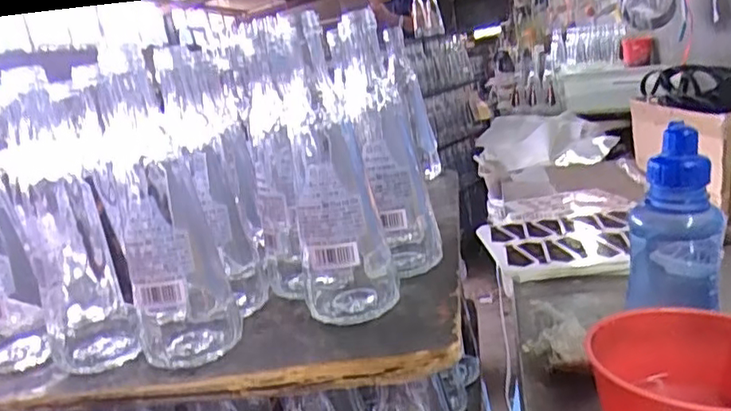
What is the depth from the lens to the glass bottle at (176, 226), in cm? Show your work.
Edge pixels: (140, 131), (220, 357)
Actual size across the line of sight ≈ 15.9 cm
Apparent size = √((220 - 140)² + (357 - 131)²) = 240 px
Focal length ≈ 620 px
Distance from the camera = focal length × actual size / apparent size = 620 × 15.9 / 240 = 41.1 cm
